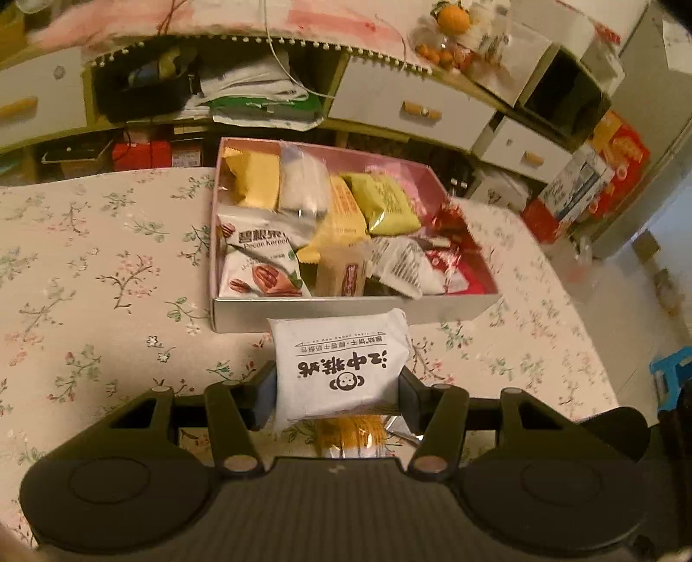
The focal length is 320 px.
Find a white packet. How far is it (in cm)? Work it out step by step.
Location: (342, 368)
Endpoints: (277, 374), (405, 363)
Apparent size = √((405 − 277)² + (374 − 363)²) = 128 px
Real size ≈ 5.8 cm
Distance = focal length × real size ÷ apparent size = 320 × 5.8 ÷ 128 = 14.5 cm
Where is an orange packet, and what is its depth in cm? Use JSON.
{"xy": [350, 437], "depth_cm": 19.5}
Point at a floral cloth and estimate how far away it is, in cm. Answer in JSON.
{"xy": [108, 281], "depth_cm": 21.1}
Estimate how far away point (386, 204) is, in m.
0.280
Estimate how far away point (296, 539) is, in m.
0.040
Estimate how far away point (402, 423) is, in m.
0.229
